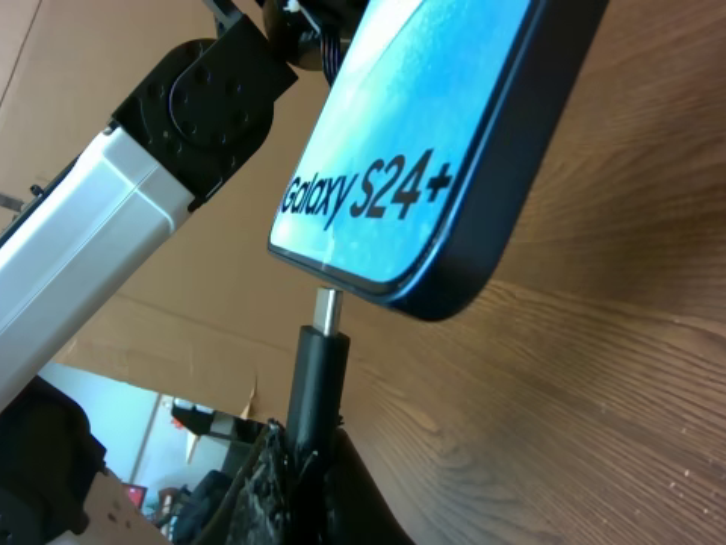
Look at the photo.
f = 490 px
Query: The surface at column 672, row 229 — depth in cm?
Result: 34.6 cm
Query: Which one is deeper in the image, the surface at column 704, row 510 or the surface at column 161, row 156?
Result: the surface at column 704, row 510
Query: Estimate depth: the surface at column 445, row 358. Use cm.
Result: 55.6 cm
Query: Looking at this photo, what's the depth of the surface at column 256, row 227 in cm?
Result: 88.2 cm
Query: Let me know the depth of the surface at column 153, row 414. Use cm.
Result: 363.2 cm
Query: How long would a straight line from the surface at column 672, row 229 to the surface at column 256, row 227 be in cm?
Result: 67.2 cm
